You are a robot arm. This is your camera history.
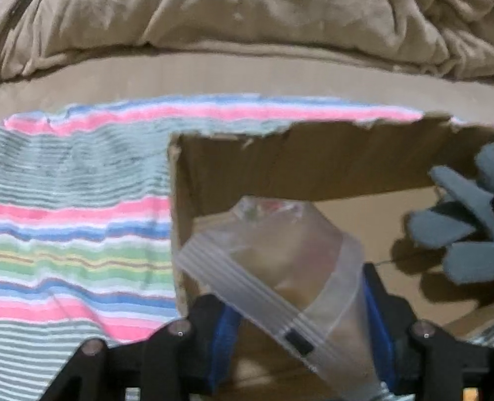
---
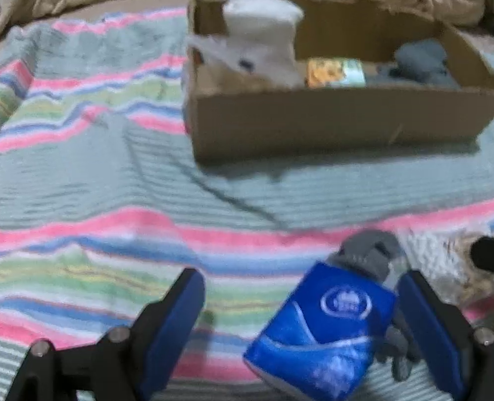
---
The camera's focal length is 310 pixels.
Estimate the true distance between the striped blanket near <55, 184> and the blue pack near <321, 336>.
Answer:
About 200 millimetres
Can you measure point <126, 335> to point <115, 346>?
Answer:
About 5 millimetres
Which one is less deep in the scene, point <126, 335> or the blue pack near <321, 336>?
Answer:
Point <126, 335>
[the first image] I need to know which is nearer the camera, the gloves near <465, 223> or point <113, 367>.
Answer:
Point <113, 367>
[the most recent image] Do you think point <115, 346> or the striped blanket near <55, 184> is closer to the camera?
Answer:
Point <115, 346>
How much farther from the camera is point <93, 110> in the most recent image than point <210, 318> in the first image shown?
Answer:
121 millimetres
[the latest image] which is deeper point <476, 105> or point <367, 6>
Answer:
Point <367, 6>
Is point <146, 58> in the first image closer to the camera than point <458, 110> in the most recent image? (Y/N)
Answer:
N
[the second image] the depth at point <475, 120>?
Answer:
About 193 millimetres
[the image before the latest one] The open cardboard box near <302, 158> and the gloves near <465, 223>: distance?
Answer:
About 106 millimetres
